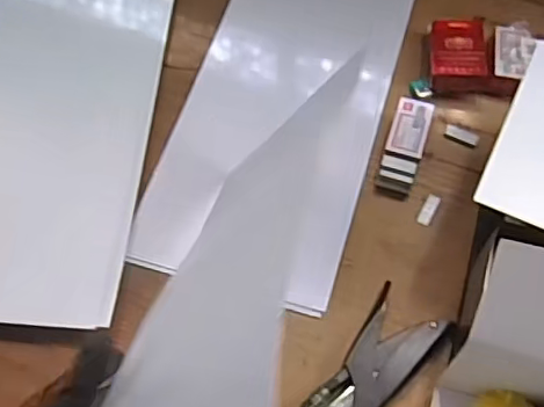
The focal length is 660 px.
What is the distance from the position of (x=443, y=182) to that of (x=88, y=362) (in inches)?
16.29

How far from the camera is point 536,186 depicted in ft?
1.783

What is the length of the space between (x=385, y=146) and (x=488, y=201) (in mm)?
179

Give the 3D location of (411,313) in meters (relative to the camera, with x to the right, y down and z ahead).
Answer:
(0.130, 0.103, 0.614)

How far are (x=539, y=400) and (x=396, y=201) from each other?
0.786 feet

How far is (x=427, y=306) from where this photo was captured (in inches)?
24.23

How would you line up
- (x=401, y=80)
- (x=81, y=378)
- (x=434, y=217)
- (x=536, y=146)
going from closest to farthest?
(x=81, y=378) → (x=536, y=146) → (x=434, y=217) → (x=401, y=80)

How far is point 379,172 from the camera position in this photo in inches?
26.99

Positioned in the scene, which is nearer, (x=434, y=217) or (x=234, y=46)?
(x=434, y=217)

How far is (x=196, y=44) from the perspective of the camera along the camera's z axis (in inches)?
30.55

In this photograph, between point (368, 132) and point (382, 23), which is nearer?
point (368, 132)

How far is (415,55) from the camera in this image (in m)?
0.753

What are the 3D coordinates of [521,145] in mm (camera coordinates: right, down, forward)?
(209, -49, 555)

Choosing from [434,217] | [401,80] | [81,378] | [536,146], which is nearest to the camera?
[81,378]

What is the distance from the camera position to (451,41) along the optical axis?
0.721 metres

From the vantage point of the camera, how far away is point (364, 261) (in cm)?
64.8

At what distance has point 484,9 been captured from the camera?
30.96 inches

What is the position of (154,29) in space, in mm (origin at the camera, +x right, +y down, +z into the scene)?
(-134, -200, 764)

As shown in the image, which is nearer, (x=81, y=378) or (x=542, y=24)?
(x=81, y=378)

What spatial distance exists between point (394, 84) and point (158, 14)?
0.284 m

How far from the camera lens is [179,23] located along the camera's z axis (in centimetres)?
79.1

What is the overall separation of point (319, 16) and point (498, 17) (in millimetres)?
210

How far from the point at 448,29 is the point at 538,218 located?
11.43 inches
